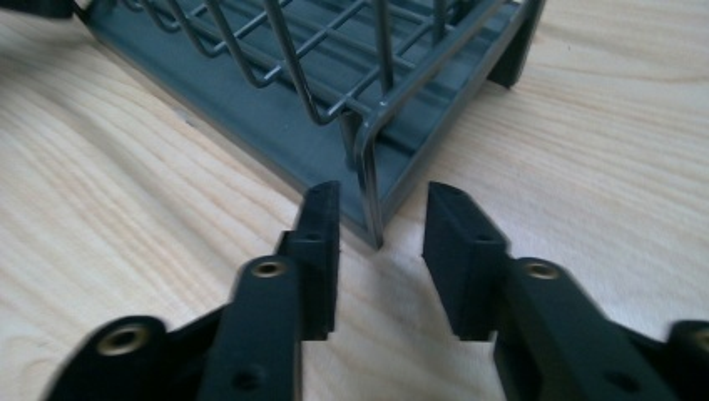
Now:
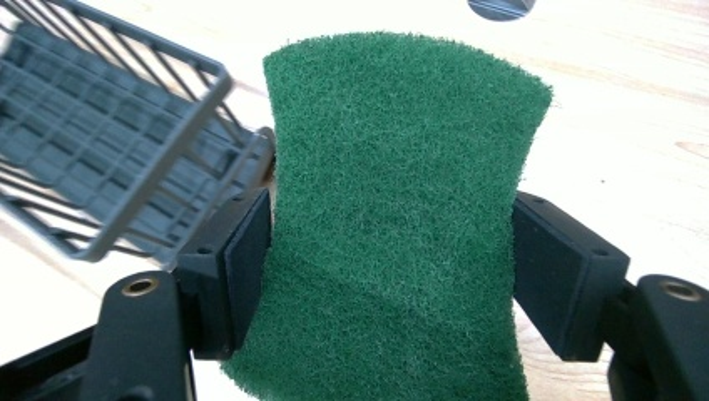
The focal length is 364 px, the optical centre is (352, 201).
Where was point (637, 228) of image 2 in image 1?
out of view
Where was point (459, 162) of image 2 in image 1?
out of view
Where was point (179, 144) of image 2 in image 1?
out of view
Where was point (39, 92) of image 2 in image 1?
out of view
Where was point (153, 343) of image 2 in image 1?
on the gripper
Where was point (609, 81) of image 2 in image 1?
out of view
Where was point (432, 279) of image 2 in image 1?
out of view
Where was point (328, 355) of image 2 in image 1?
out of view
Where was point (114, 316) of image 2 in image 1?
on the gripper
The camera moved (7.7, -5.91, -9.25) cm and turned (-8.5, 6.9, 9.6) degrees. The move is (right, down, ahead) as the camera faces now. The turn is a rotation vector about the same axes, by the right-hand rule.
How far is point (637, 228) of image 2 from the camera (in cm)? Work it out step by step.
Match in image 1: out of view, so can't triangulate
Depth ≈ 20.6 cm
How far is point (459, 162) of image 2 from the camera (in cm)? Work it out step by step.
Match in image 1: out of view, so can't triangulate
Depth ≈ 8.6 cm
